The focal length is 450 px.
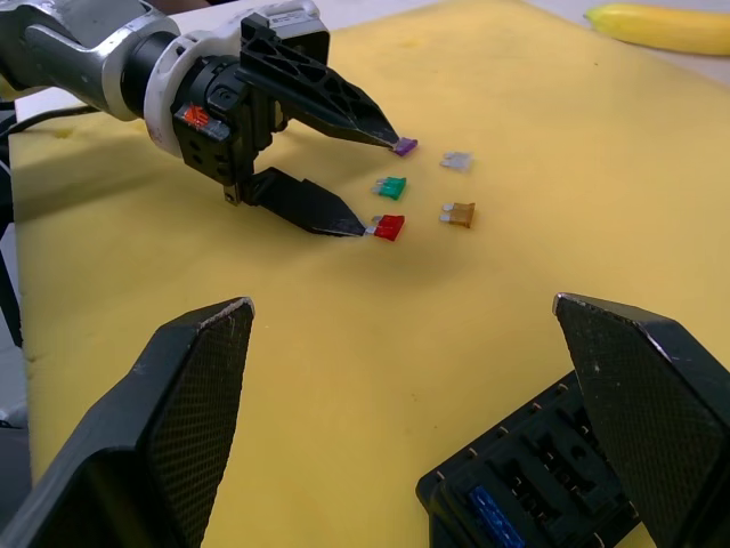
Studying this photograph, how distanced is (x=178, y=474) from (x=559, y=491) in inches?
4.78

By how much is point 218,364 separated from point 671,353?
0.245 ft

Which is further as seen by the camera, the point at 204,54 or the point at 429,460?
the point at 204,54

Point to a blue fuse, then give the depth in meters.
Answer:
(491, 509), 0.134 meters

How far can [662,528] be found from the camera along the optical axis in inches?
2.69

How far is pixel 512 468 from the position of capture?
0.477ft

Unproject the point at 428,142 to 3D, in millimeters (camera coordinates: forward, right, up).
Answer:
(319, 46, 94)

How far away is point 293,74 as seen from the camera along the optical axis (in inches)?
7.95

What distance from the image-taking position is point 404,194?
0.913 feet

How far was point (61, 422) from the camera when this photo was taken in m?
0.18

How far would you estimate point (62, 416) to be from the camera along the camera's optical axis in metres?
0.19

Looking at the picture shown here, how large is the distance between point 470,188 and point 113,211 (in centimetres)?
22.3

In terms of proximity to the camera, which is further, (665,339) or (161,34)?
(161,34)

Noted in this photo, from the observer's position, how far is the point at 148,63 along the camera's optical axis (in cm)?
22.2

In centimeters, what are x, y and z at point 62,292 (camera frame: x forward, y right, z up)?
(23.3, -15.9, -1.0)

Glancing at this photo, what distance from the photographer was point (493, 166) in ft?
0.98

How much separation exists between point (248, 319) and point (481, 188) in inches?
8.59

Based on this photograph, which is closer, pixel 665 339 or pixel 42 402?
pixel 665 339
